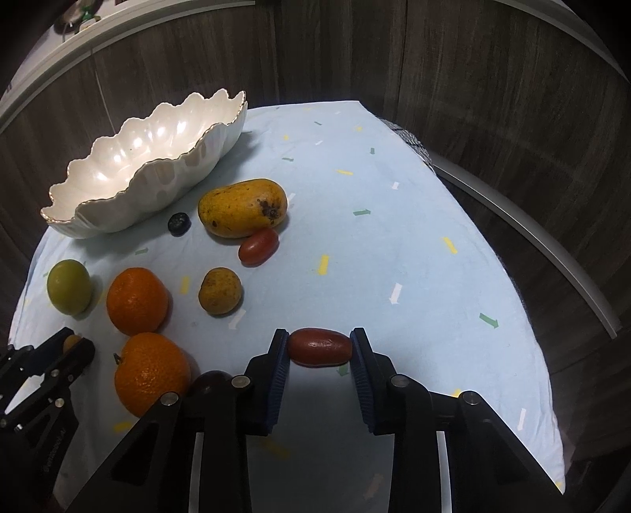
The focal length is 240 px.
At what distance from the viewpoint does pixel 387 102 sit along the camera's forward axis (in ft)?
1.142

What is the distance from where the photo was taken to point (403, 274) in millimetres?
149

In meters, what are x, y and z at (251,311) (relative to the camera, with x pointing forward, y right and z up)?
(0.139, -0.039, -0.023)

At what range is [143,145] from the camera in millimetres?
268

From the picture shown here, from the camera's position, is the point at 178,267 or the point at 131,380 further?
the point at 178,267

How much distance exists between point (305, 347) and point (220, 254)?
0.325ft

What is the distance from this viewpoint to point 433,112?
29.7 centimetres

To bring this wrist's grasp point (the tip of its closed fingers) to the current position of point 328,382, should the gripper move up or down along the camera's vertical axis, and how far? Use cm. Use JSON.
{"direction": "down", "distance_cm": 1.9}

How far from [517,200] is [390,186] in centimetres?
25.2

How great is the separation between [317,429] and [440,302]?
0.332 ft

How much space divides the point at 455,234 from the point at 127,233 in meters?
0.298

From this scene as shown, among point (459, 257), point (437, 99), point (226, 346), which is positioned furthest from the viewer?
point (437, 99)

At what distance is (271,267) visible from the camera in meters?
0.157

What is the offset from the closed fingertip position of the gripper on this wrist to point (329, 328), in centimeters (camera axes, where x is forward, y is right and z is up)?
(0.2, 0.5, 0.6)

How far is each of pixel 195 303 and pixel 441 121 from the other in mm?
410

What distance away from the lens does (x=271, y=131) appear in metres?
0.287

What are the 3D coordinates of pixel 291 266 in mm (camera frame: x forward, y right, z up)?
(157, -17, 4)

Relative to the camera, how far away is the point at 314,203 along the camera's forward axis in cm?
19.2

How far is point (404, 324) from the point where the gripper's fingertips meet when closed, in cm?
4.8

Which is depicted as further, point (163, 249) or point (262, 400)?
point (163, 249)

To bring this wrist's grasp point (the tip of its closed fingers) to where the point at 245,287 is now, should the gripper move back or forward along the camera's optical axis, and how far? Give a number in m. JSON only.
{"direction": "forward", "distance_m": 0.019}

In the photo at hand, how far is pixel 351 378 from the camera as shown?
11.4cm

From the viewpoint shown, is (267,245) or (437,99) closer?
(267,245)

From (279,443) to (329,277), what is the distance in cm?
10.0

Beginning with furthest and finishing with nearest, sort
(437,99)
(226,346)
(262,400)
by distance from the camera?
(437,99) > (226,346) > (262,400)

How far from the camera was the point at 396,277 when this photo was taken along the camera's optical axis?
14.8 cm

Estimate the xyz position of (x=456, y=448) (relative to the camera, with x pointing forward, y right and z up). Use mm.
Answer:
(51, 42, -54)
